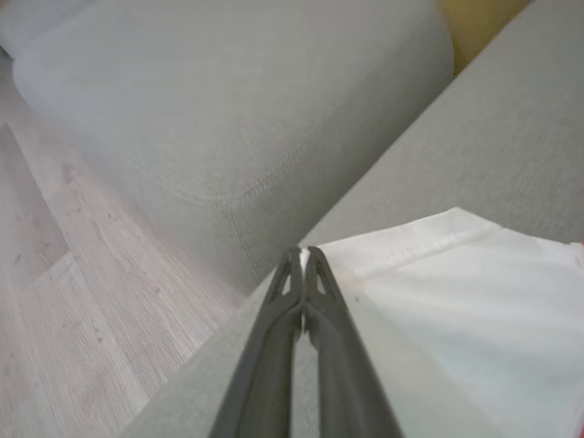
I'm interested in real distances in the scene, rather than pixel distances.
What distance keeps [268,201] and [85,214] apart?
87.0 centimetres

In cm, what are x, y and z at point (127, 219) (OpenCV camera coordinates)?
(-48.8, 0.1, 88.9)

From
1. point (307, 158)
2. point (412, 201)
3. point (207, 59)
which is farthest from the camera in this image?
point (207, 59)

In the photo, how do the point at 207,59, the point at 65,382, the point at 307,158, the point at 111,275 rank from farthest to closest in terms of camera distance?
the point at 111,275 > the point at 65,382 > the point at 207,59 > the point at 307,158

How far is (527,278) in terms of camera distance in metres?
0.161

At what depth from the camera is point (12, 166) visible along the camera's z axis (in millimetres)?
1249

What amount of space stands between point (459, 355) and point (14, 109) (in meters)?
2.293

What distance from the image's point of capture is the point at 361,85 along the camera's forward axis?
401mm

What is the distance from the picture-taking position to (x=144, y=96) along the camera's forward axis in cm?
47.4

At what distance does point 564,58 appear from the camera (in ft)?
0.921

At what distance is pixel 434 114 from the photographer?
0.990 ft

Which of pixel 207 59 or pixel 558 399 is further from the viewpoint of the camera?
pixel 207 59

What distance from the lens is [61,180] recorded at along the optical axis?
109.3 cm

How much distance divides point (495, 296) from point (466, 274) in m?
0.019

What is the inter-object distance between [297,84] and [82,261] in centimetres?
79.4

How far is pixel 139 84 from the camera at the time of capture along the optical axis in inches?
19.54

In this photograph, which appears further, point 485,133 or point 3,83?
point 3,83

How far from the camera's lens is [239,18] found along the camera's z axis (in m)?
0.538

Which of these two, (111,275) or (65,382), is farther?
(111,275)

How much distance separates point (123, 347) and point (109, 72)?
57.0 cm

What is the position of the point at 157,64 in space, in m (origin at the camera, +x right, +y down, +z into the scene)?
(-0.227, -0.262, 0.512)

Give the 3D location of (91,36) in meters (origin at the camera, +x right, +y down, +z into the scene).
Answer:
(-0.467, -0.427, 0.699)

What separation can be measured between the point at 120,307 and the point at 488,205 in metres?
0.791
